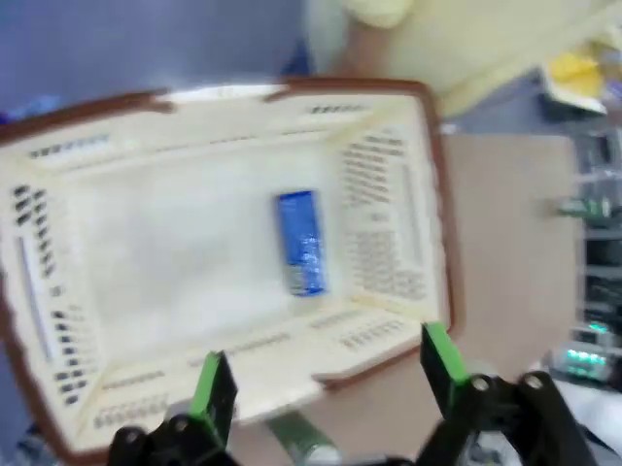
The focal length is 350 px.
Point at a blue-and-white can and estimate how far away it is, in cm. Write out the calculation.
Pixel: (301, 242)
Opposite edges: (293, 190), (309, 296)
Size in the image = √((309 - 293)² + (296 - 190)²) = 107 px
Actual size ≈ 14.0 cm
Distance = focal length · actual size / size in the image = 350 · 14.0 / 107 = 45.8 cm
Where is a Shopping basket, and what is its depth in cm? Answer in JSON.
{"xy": [437, 195], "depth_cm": 31.5}
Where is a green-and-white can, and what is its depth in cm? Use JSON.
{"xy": [301, 441], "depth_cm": 37.4}
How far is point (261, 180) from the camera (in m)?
0.45
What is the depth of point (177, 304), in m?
0.41
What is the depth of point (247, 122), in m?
0.31
